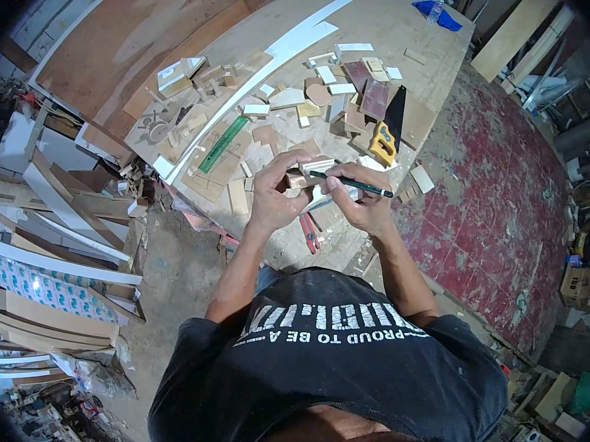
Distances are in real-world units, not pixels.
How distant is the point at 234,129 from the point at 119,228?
144.2cm

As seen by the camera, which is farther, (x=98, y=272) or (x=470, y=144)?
(x=470, y=144)

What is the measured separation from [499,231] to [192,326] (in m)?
2.09

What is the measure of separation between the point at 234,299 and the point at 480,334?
2.03 metres

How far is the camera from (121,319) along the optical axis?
136.4 centimetres

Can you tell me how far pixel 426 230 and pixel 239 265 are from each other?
1.37 m

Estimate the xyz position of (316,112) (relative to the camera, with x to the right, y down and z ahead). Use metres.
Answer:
(0.078, -0.408, 0.782)

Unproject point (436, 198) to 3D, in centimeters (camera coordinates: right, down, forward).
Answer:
(97.8, -16.3, 134.8)

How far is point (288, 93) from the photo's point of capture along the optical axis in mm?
766

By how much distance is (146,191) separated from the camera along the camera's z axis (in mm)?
1520

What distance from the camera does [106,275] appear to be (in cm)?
122.6

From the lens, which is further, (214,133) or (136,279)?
(136,279)

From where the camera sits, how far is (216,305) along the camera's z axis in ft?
1.18

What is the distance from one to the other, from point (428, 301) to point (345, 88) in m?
0.82

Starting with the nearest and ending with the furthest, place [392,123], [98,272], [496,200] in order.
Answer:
[392,123] < [98,272] < [496,200]

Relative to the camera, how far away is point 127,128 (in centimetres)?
107.8

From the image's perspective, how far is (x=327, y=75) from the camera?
2.597 feet

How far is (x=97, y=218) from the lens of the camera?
128.4 centimetres

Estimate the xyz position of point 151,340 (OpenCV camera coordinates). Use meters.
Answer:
(-1.195, 0.971, 1.397)

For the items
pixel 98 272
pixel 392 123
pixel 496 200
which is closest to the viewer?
pixel 392 123

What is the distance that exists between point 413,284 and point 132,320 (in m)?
2.04

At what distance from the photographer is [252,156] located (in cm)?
77.4

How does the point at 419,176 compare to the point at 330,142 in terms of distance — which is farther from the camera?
the point at 419,176
